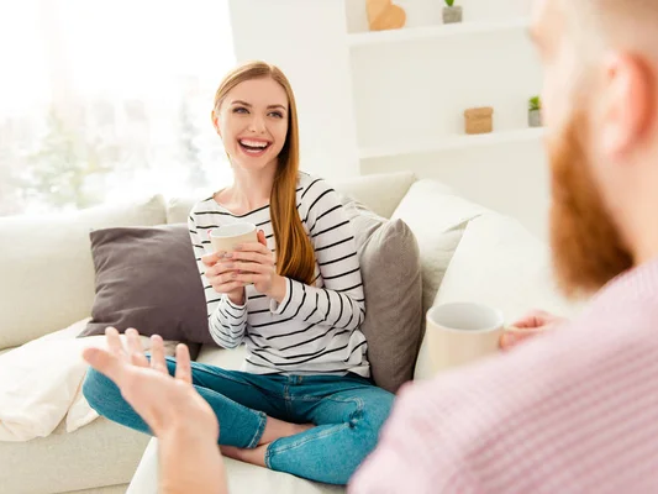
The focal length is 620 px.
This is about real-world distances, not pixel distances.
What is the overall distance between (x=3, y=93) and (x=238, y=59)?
113cm

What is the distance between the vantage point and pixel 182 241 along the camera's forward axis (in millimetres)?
2325

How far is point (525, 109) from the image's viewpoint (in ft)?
9.83

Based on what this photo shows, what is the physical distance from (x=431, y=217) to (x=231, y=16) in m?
1.45

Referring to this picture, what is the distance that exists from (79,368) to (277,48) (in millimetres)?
1607

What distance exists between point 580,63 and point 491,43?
2618mm

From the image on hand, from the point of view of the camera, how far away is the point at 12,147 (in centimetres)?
299

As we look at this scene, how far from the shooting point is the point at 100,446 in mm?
1823

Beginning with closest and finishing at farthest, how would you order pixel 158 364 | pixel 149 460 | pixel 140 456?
pixel 158 364
pixel 149 460
pixel 140 456

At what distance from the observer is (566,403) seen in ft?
1.16

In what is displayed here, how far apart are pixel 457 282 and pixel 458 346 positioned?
0.67 metres

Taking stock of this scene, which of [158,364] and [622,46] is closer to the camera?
[622,46]

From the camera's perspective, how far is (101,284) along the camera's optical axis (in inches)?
90.3

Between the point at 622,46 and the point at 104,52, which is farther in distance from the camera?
the point at 104,52

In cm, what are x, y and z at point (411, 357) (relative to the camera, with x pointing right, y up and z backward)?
(21, -28, -157)

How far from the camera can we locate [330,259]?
1.58m

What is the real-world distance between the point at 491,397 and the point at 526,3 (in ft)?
9.46

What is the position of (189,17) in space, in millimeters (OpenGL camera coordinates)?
(-647, 1062, -2874)

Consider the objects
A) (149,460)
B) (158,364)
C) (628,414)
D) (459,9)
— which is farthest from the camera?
(459,9)

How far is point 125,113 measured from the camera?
2.99 metres

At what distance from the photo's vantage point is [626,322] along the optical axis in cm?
39

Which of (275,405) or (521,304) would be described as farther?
(275,405)

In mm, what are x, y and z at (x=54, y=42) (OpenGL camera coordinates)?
(-1254, 935, -2832)
